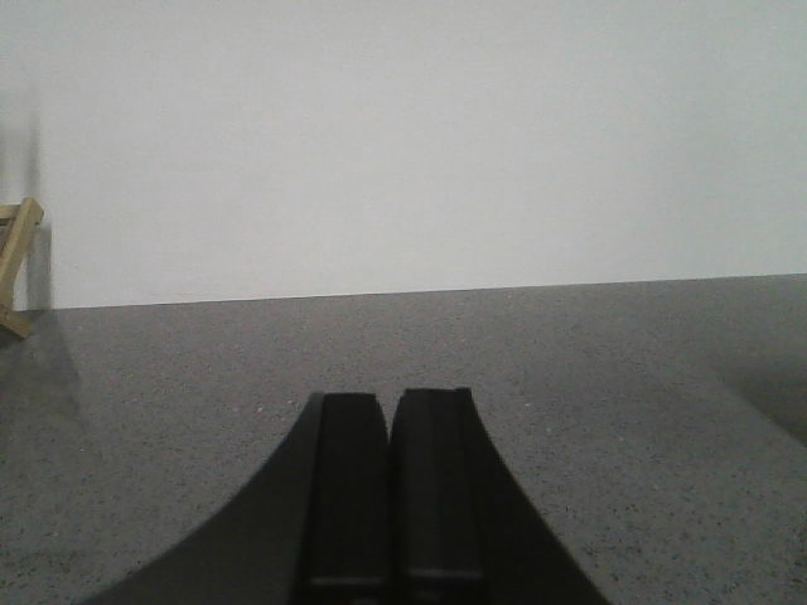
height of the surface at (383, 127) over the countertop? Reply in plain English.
Its height is 180 millimetres.
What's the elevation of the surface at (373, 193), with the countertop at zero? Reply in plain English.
It's 112 millimetres up.
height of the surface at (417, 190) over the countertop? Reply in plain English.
It's 113 millimetres up.
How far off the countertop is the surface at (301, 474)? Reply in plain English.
It's 156 millimetres up.
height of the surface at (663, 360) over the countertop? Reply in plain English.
It's 0 millimetres up.
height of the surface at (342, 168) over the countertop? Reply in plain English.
It's 140 millimetres up.
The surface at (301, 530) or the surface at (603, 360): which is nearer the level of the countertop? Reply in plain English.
It's the surface at (603, 360).
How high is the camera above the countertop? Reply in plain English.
It's 206 millimetres up.
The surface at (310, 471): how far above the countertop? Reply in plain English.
Its height is 156 millimetres.
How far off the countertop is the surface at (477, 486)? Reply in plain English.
It's 154 millimetres up.
